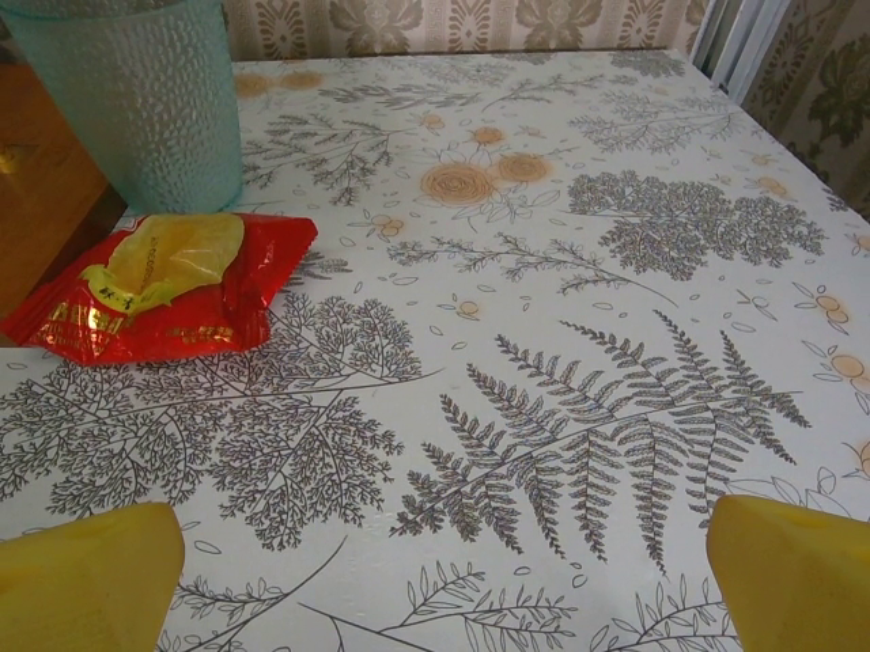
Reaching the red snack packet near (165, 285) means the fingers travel 102 mm left, 2 mm up and 116 mm forward.
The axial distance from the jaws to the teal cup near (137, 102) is 147 mm.
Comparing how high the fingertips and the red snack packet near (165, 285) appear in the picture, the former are lower.
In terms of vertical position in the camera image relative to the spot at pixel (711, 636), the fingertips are further up.
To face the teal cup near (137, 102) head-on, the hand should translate 114 mm left and 64 mm up.
